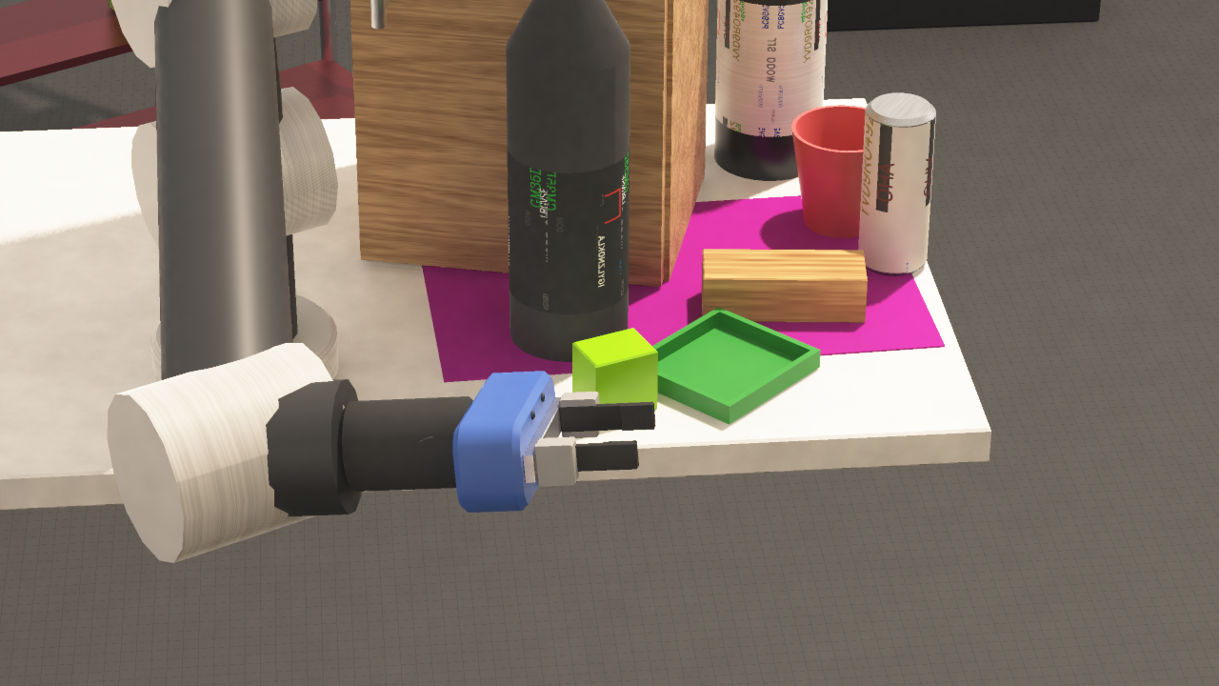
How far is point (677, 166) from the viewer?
238.9cm

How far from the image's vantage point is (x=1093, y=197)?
3.880m

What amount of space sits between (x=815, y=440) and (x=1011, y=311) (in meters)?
1.461

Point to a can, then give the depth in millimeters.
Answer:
(896,183), 2366 millimeters

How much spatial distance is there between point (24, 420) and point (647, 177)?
19.36 inches

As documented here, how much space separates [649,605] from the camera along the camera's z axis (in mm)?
3123

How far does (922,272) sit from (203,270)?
72.5 centimetres

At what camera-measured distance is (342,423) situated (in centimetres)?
179.2

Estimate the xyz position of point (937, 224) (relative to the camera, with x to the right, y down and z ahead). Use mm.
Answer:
(399, -144, 3818)

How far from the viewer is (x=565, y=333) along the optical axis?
2.286 meters

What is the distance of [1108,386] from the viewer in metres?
3.491

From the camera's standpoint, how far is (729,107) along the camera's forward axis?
2.533 meters

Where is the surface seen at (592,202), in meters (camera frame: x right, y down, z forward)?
(-0.012, -0.100, 2.235)

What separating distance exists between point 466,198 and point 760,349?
0.846 feet

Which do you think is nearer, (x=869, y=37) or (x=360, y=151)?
(x=360, y=151)

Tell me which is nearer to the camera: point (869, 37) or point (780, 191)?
point (780, 191)

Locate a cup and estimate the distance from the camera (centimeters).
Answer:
[830, 168], 242.4 centimeters

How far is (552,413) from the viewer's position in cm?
181.3

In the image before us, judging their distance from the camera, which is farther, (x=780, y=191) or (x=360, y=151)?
(x=780, y=191)
